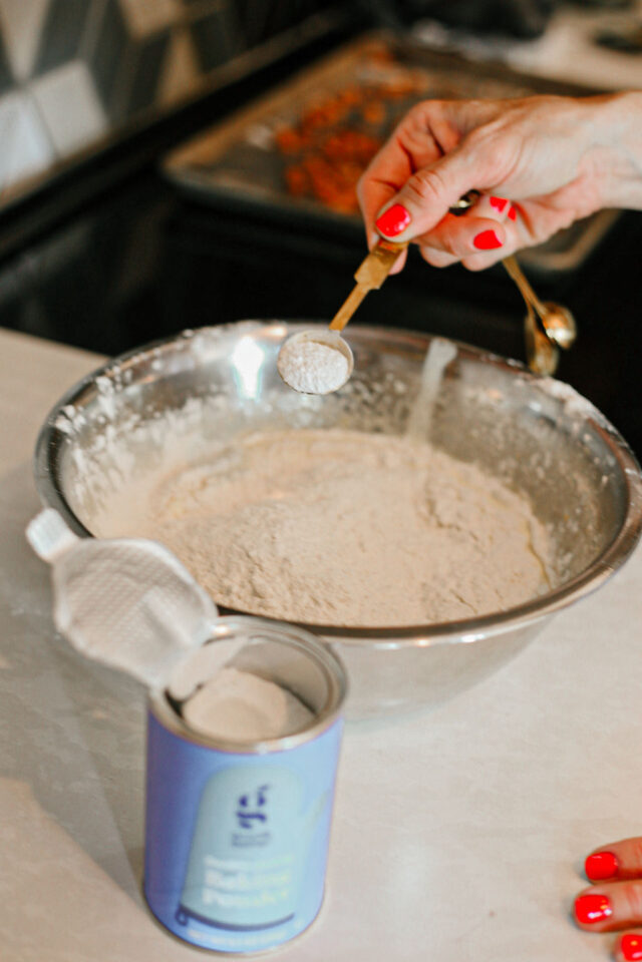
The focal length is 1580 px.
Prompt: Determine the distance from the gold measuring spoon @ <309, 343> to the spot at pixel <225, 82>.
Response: 69.6 cm

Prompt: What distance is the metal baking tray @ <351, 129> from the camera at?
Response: 124.0 cm

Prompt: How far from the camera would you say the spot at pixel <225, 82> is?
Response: 131.3 cm

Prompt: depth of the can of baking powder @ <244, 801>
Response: 48.7 cm

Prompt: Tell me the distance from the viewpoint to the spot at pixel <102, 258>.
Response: 104.7 cm

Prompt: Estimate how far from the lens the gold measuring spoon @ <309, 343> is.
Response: 67.6 cm

